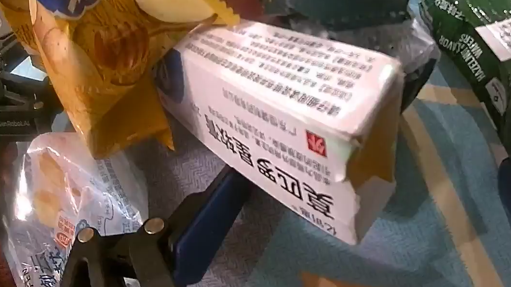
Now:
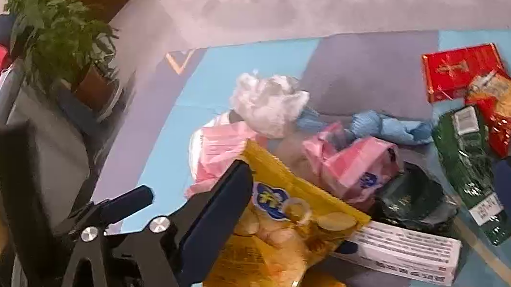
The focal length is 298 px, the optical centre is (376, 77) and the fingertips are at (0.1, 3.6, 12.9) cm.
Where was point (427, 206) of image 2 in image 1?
[361, 11]
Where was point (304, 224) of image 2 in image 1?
out of view
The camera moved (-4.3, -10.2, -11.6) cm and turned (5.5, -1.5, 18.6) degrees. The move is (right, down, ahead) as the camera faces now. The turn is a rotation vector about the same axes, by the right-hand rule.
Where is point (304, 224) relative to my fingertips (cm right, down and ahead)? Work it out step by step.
Same point in image 1: out of view, so can't triangulate
Depth by eye ~ 19.7 cm
Right of the camera ~ -5.3 cm
Down from the camera ~ 10.9 cm
Offset = (right, down, depth) - fingertips = (-5.3, 10.9, 19.7) - (0.1, 3.6, 12.9) = (-5.4, 7.3, 6.8) cm
Between the fingers? no
